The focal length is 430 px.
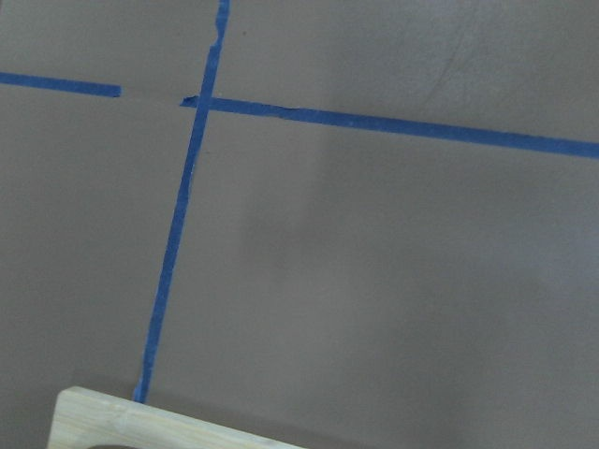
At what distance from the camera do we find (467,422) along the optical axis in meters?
0.276

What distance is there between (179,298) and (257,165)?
115 millimetres

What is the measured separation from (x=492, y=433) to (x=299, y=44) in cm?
29.7

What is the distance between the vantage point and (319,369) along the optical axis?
0.972ft

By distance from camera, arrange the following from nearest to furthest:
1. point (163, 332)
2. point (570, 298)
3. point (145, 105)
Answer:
point (570, 298), point (163, 332), point (145, 105)

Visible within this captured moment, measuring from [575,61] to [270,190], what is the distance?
22.2 centimetres

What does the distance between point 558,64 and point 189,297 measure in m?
0.302

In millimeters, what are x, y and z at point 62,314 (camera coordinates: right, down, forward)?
(-186, 72, 337)

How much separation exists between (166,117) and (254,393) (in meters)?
0.217

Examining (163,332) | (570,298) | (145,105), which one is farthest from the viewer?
(145,105)

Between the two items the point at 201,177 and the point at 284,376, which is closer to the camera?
the point at 284,376

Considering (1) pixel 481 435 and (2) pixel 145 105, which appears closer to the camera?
(1) pixel 481 435

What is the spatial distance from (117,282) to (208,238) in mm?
80

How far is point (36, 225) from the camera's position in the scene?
0.350 meters

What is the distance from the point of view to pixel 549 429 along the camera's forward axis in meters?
0.267

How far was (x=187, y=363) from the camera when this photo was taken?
1.030 ft

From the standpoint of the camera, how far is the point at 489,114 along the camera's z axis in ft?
0.958

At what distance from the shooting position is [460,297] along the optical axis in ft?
0.933

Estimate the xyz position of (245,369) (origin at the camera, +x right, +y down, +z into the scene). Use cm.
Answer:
(-3.9, 10.4, 30.6)

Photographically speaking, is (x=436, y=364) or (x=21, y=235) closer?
(x=436, y=364)

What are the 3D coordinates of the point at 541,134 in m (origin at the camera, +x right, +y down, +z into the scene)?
(0.159, -0.059, 0.285)

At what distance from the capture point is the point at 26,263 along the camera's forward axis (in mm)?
348

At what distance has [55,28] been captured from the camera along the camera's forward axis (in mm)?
365
